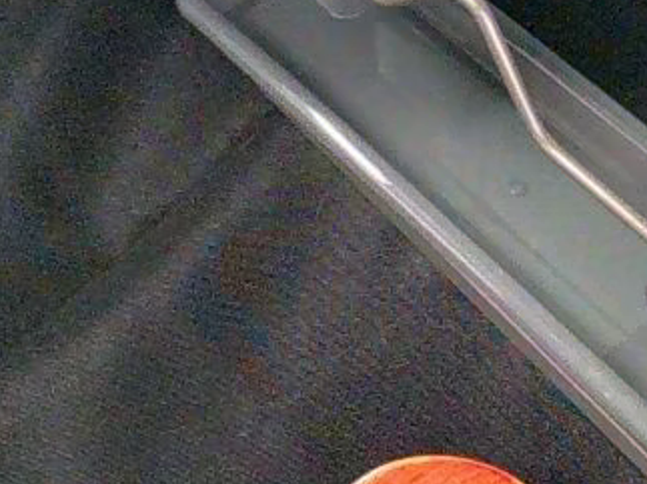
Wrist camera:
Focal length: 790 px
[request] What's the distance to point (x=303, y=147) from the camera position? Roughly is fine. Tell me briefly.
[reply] The range from the camera to point (x=303, y=147) is 245 mm.
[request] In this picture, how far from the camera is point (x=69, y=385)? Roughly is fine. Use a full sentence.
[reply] From the viewpoint of this photo, point (x=69, y=385) is 215 mm away.
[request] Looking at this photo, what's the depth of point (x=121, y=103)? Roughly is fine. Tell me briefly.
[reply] Point (x=121, y=103) lies at roughly 257 mm from the camera.
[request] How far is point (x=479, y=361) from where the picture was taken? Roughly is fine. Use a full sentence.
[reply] From where the picture was taken, point (x=479, y=361) is about 212 mm away.
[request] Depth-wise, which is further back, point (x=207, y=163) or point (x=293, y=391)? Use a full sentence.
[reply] Comparing point (x=293, y=391) and point (x=207, y=163), the more distant object is point (x=207, y=163).
